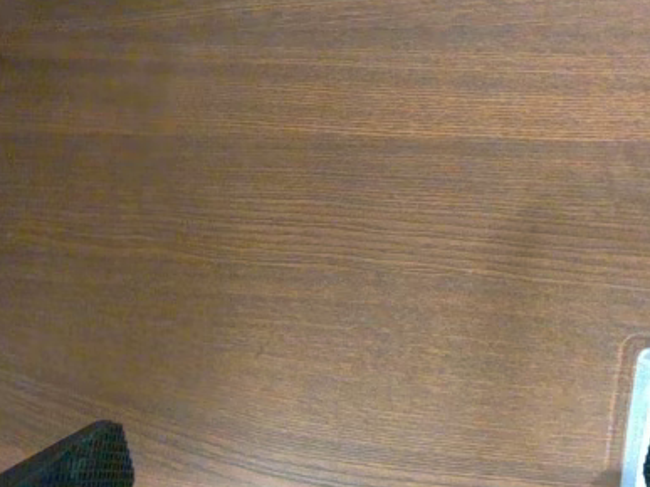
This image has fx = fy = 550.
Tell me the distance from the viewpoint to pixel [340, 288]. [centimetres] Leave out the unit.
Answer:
42.3
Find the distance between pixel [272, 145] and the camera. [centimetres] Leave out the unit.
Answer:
45.8
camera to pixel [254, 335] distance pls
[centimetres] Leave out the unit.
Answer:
44.2
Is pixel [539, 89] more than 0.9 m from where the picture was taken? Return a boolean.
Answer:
false
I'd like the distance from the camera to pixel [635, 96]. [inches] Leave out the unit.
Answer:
14.5
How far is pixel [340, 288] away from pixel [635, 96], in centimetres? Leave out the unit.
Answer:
25.9
